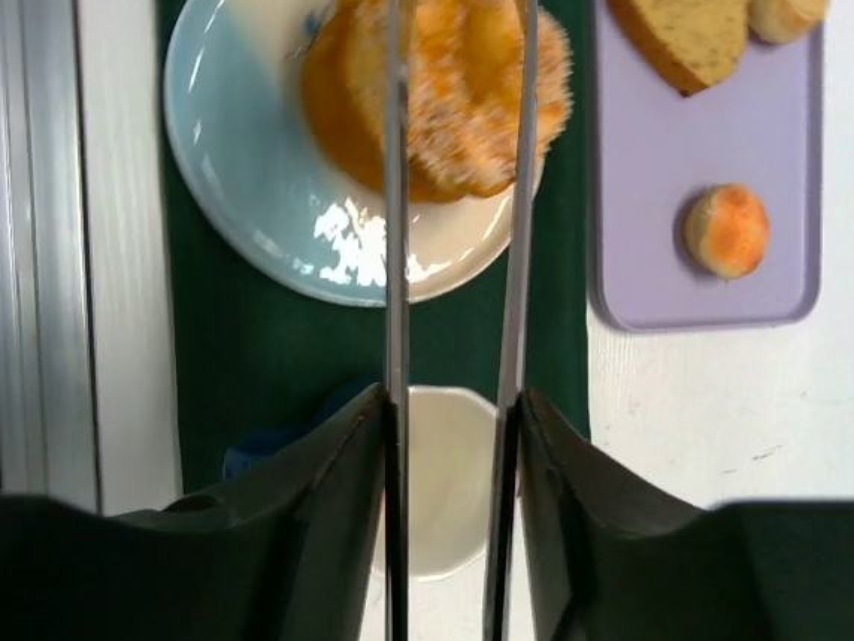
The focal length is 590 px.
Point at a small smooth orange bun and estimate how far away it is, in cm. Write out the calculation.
Pixel: (727, 224)
Opposite edges: (700, 200), (761, 262)
Span in pixels = √((761 - 700)² + (262 - 200)²) = 87 px
Real span ≈ 6.3 cm
Distance from the camera = focal length · real span / span in pixels = 590 · 6.3 / 87 = 42.7 cm
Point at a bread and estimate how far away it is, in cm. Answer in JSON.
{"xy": [681, 15], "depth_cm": 39.6}
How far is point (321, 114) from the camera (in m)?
0.292
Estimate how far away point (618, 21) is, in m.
0.401
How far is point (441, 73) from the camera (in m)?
0.266
